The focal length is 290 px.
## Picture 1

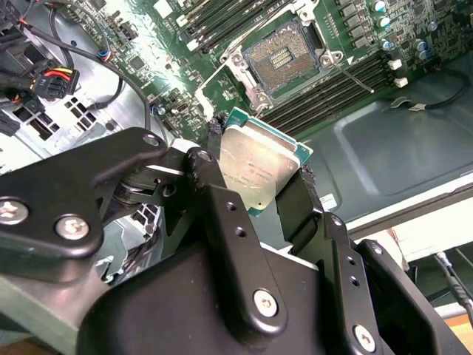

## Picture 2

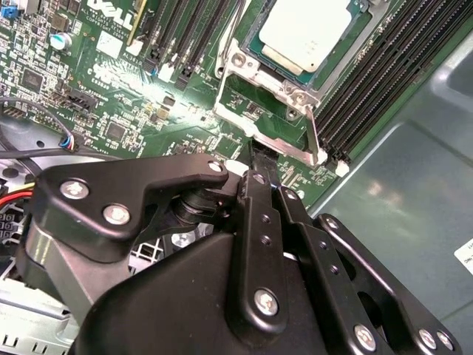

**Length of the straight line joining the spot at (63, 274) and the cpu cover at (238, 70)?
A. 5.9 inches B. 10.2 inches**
A

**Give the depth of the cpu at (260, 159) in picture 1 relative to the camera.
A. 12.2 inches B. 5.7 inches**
B

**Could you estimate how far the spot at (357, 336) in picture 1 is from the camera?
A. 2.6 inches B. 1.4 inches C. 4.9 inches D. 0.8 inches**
A

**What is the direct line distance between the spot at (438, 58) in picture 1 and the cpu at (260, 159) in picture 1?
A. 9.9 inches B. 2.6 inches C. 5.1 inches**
A

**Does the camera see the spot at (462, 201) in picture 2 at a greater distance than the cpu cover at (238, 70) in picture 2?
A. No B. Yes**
A

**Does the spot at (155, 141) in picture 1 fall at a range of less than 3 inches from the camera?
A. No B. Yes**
A

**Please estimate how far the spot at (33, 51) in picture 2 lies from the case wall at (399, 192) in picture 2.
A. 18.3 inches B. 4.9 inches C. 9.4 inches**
C

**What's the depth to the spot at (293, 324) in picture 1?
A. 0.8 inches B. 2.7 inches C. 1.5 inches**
B

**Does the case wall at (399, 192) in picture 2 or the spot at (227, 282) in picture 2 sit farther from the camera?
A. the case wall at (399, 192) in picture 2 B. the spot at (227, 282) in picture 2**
A

